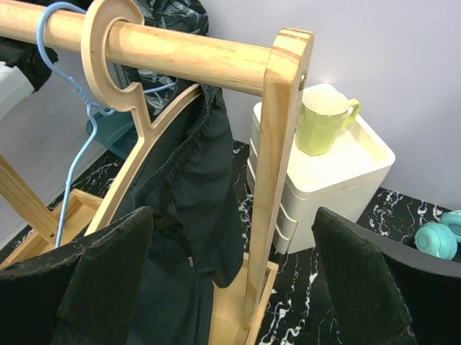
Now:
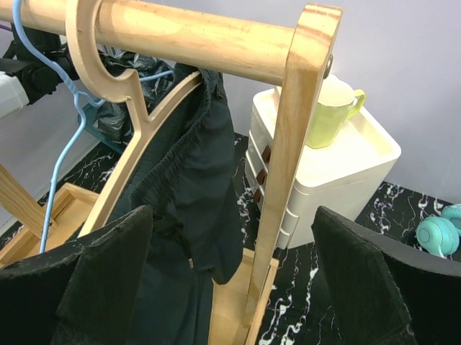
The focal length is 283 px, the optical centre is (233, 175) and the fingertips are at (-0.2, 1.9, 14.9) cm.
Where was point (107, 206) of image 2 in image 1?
[111, 206]
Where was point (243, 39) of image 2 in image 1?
[229, 57]
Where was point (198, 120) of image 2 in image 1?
[197, 128]
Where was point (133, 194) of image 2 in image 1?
[137, 195]
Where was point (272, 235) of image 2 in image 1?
[264, 232]
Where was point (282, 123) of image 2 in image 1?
[264, 128]
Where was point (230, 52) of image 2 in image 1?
[219, 68]
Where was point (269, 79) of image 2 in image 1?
[253, 91]
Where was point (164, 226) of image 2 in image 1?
[165, 224]
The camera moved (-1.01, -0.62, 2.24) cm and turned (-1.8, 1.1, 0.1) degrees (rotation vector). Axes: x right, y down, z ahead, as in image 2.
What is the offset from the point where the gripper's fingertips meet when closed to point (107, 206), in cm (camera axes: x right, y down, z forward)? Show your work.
Match in image 1: (111, 206)
Lens distortion: small, but there's too little parallax to triangulate reliably
Estimated depth: about 19.8 cm
Right of the camera = (x - centre x) * depth / focal length = (107 - 233) * 19.8 / 283 = -8.8 cm
Down from the camera = (y - centre y) * depth / focal length = (206 - 175) * 19.8 / 283 = 2.2 cm
Offset = (right, down, depth) - fingertips = (-8.8, 2.2, 19.8) - (-0.2, 1.9, 14.9) = (-8.6, 0.3, 4.9) cm
If I closed now, would that point be between the fingertips? no
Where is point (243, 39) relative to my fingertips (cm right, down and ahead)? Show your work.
Match in image 1: (229, 57)
Lens distortion: small
Without the rotation = (229, 57) rotated by (1.8, -1.1, -0.1) degrees = (223, 46)
Parallax in x = 223 - 243 = -20 px
Pixels from centre = 223 - 233 = -10 px
Depth = (focal length * move right - pixels from centre * move ahead) / parallax = (283 * (-1.01) - (-10) * 2.24) / (-20) = (-285.83 - (-22.4)) / (-20) = -263.43 / (-20) = 13.2 cm
Right of the camera = (x - centre x) * depth / focal length = (243 - 233) * 13.2 / 283 = 0.5 cm
Down from the camera = (y - centre y) * depth / focal length = (39 - 175) * 13.2 / 283 = -6.3 cm
Offset = (right, down, depth) - fingertips = (0.5, -6.3, 13.2) - (-0.2, 1.9, 14.9) = (0.7, -8.2, -1.7) cm
If I closed now, would that point be between the fingertips? no
